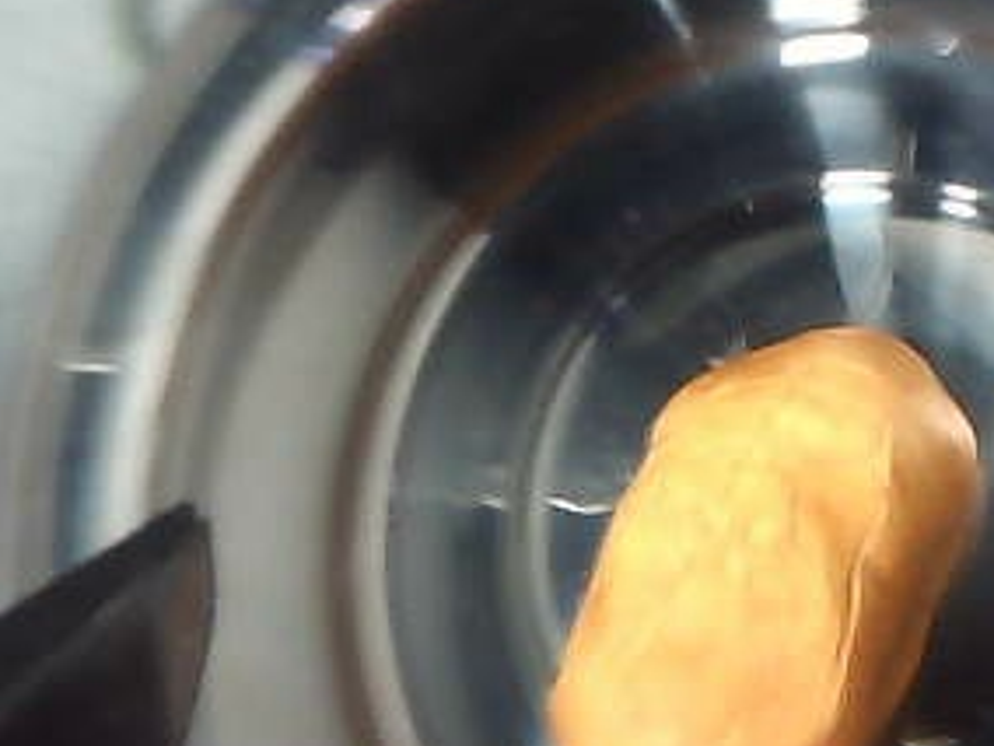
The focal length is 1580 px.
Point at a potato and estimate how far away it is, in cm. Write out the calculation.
Position in the image: (796, 520)
Edges: (608, 536), (916, 670)
Size in the image = sqrt((916 - 608)**2 + (670 - 536)**2) = 336 px
Real size ~ 5.4 cm
Depth = focal length * real size / size in the image = 1580 * 5.4 / 336 = 25.4 cm
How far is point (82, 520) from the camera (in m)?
0.241
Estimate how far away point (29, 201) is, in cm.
41.0
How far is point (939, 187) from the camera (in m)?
0.309
